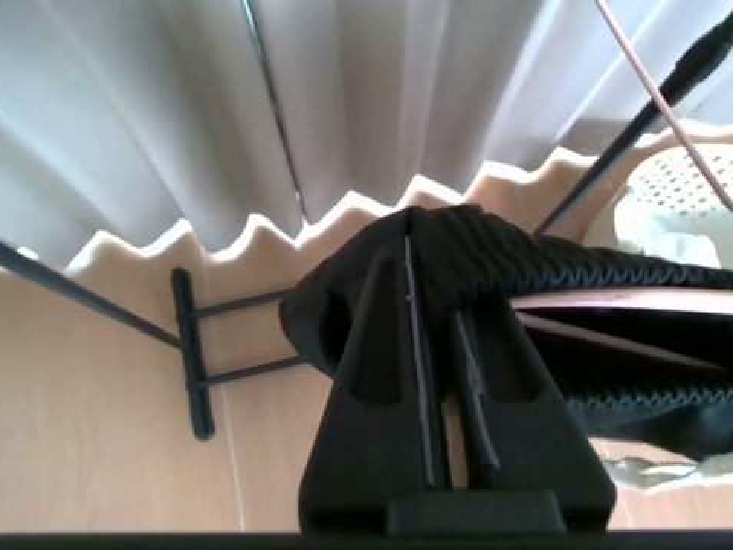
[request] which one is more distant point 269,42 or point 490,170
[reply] It's point 490,170.
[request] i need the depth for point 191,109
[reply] The depth is 790 mm.
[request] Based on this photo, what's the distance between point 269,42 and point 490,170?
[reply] roughly 718 mm
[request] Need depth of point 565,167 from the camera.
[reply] The depth is 1287 mm.
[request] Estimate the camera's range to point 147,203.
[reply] 1038 mm or so.
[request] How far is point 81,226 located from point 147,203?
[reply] Close to 175 mm.
